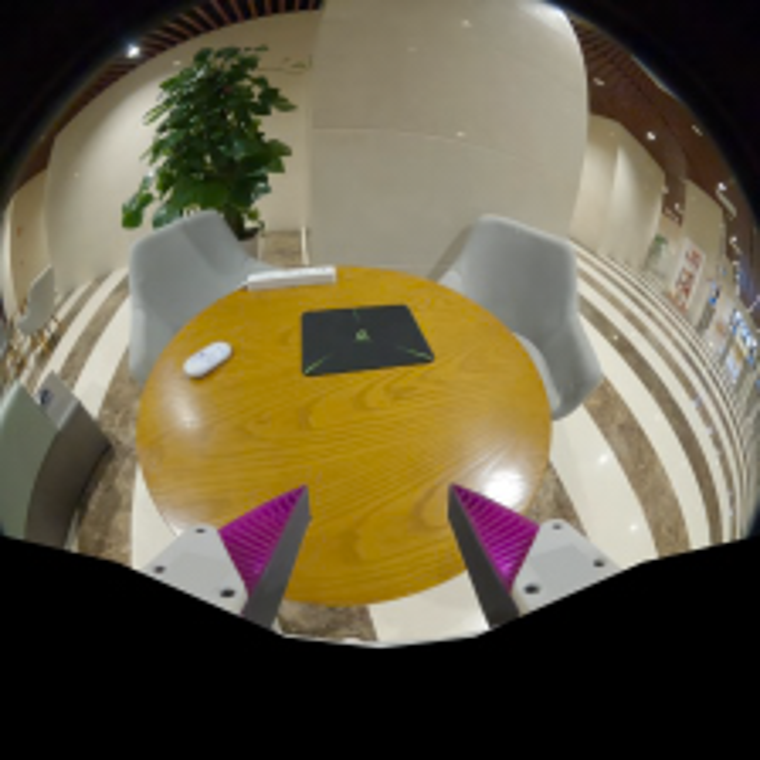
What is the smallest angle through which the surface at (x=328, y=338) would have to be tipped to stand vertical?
Around 89 deg

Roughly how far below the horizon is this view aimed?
Around 45 deg

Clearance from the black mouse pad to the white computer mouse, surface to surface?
Around 145 millimeters

